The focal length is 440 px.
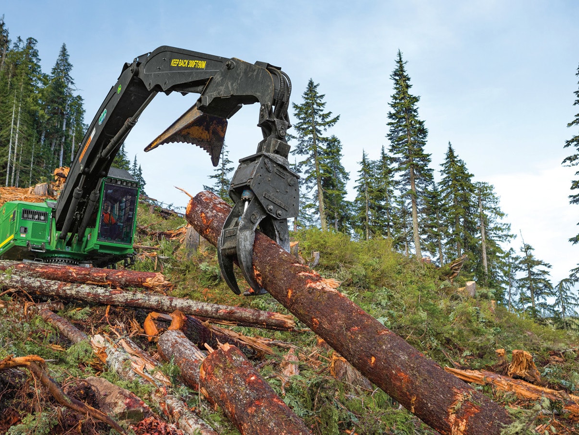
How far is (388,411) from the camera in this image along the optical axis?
455 cm

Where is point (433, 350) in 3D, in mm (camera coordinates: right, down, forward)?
(2650, 2462, 8482)

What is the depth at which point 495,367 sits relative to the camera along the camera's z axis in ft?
26.4

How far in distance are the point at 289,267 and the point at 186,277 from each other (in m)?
7.45

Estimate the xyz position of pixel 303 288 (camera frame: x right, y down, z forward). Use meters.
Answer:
(0.11, 0.55, 3.44)

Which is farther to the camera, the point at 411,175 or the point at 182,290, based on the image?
the point at 411,175

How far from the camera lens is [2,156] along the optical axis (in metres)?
37.0

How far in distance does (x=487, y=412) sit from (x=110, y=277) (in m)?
6.27

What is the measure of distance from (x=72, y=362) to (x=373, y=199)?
34.4 meters

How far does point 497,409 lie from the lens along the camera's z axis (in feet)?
9.30

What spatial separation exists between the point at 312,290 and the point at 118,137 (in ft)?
16.2

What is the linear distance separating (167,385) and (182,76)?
12.4ft

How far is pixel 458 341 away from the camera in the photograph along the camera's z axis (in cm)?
922

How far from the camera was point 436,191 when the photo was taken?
34.6m

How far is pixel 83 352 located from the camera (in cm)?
506

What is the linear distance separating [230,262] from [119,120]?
15.1 ft

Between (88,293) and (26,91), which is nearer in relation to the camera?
(88,293)

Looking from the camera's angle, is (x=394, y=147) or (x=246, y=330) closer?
(x=246, y=330)

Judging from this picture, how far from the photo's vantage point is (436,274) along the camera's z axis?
17.3 metres

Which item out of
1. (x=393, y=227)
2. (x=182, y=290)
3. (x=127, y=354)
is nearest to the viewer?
(x=127, y=354)

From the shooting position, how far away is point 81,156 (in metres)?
7.94

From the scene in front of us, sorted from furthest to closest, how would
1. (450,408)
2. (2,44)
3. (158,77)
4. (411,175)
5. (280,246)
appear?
(2,44), (411,175), (158,77), (280,246), (450,408)

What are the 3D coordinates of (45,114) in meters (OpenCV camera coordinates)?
(-24.71, -10.43, 42.95)
